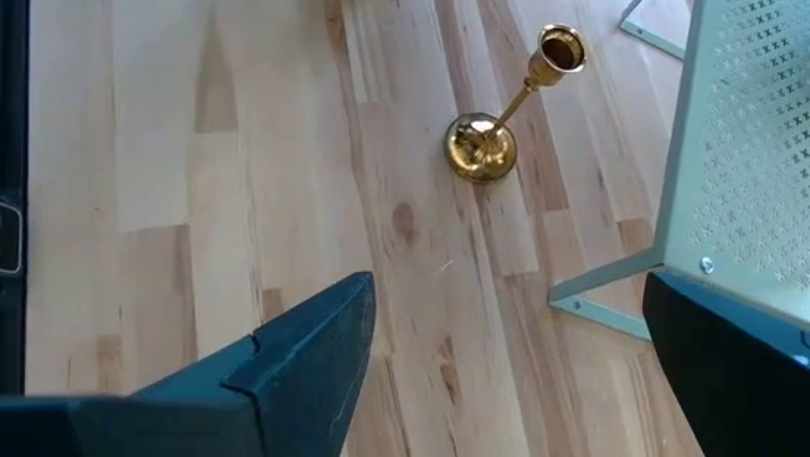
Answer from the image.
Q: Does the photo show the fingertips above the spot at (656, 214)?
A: no
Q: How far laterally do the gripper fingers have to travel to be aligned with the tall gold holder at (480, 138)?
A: left: 0.2in
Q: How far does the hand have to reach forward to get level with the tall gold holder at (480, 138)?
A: 12.2in
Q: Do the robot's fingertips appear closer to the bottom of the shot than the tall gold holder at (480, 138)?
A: yes
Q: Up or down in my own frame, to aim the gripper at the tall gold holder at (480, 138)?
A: down
